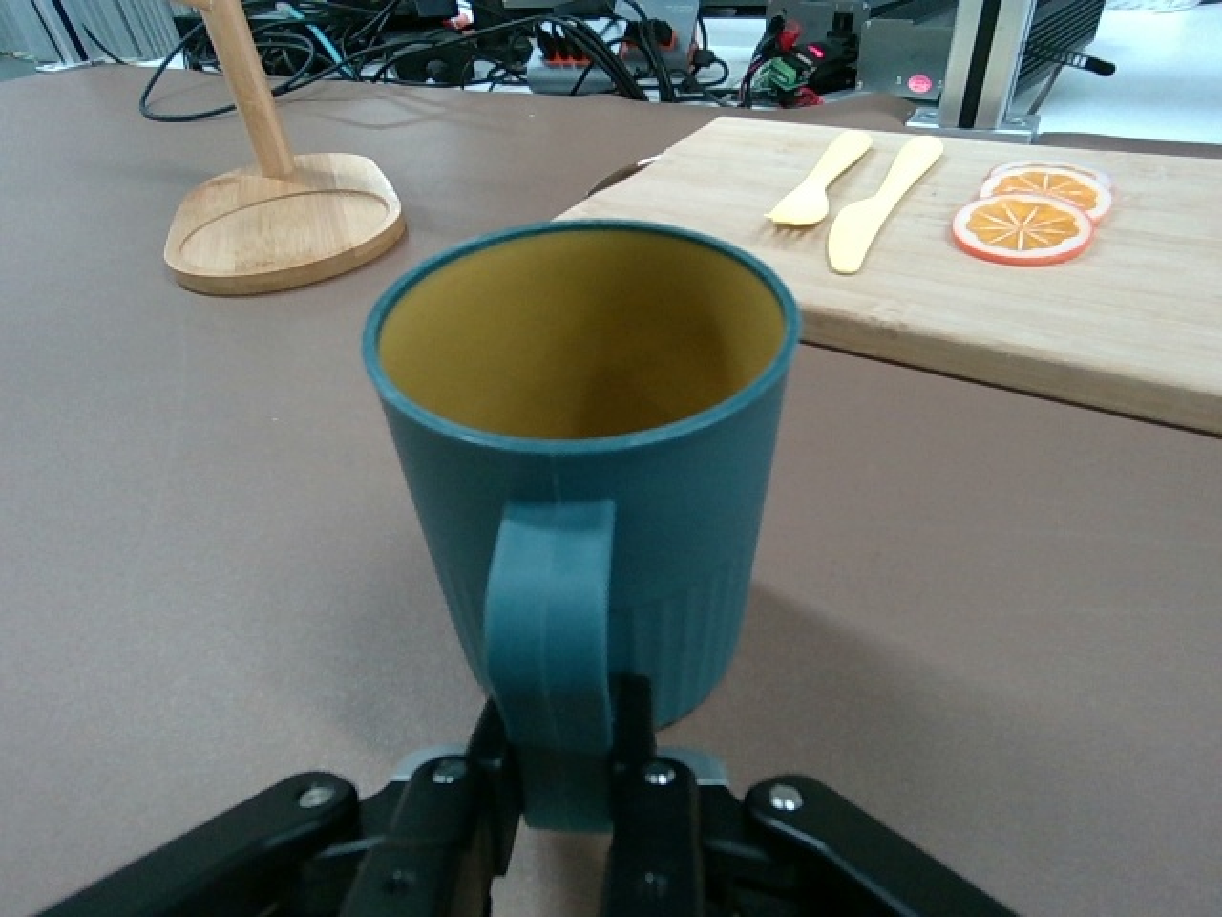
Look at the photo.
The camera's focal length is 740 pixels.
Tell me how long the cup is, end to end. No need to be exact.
about 12 centimetres

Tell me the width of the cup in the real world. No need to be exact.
about 7 centimetres

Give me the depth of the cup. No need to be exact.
about 18 centimetres

